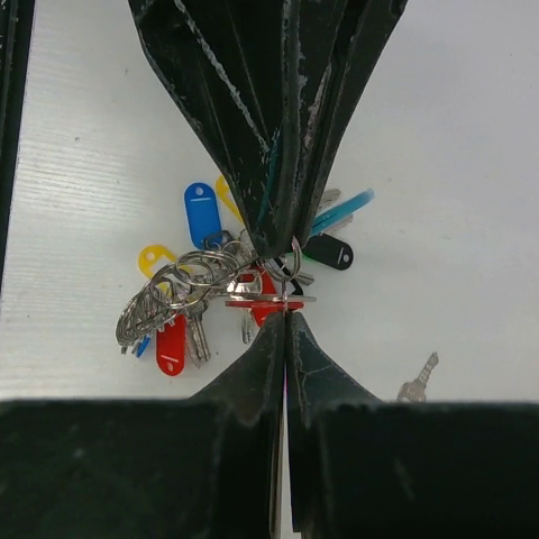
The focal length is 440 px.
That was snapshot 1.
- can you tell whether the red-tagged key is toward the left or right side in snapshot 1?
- left
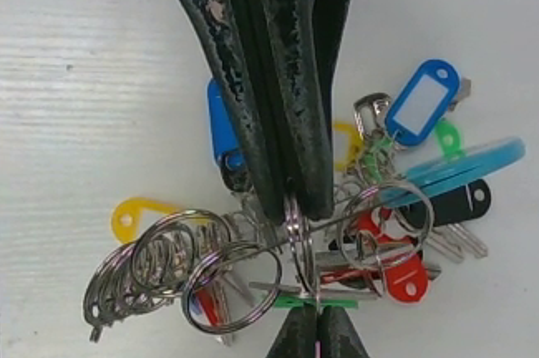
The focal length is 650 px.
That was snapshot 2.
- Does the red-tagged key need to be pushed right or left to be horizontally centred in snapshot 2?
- left
